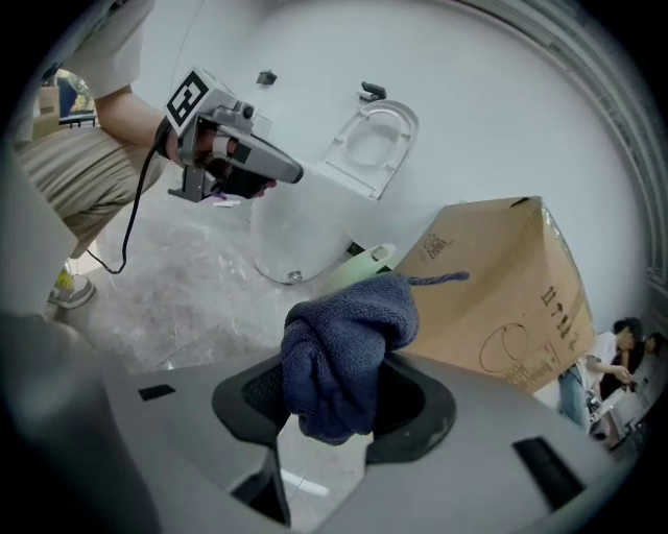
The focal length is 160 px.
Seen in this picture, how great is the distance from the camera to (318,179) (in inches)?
14.10

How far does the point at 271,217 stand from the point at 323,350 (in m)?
0.443

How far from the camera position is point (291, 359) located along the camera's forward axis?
70 millimetres

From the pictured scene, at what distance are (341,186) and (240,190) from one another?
27.2 centimetres

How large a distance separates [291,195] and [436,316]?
0.460 meters

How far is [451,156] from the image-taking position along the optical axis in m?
0.706

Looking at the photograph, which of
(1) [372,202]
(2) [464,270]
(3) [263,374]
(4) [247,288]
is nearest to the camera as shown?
(3) [263,374]

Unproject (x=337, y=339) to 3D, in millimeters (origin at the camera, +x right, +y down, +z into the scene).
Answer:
(1, 32, 67)

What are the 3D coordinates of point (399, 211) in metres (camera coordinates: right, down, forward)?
(0.417, -0.373, 0.949)

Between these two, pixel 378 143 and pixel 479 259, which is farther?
pixel 378 143

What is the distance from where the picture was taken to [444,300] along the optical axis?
1.033 ft

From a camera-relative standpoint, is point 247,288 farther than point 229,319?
Yes

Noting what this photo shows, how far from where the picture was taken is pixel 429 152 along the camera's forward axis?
75.0 centimetres

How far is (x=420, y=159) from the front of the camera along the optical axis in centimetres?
78.6

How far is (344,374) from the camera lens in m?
0.067

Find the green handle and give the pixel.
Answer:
(359,261)

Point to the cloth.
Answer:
[350, 350]

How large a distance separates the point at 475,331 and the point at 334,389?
0.365m

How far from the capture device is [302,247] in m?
0.511
